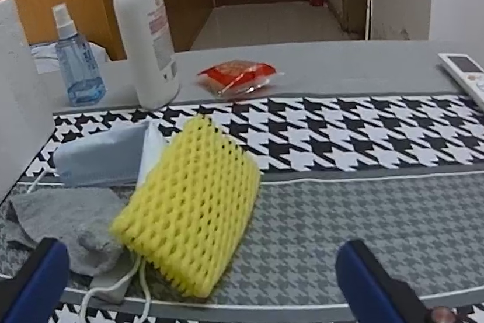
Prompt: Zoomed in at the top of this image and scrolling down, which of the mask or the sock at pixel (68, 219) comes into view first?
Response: the mask

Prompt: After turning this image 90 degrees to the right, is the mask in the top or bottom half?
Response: top

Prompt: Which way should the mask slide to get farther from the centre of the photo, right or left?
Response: left

